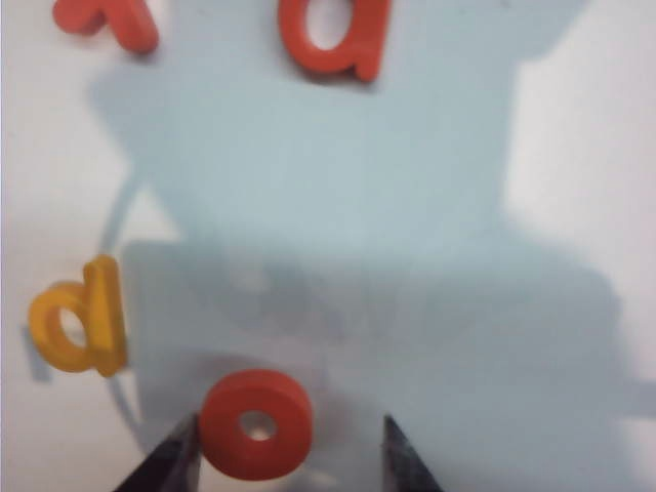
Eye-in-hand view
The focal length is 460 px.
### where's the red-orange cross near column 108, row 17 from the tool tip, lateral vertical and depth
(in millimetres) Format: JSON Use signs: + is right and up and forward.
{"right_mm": -37, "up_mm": 71, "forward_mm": 40}

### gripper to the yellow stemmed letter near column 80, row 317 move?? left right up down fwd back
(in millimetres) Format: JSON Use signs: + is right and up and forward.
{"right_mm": -55, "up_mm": 5, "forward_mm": 27}

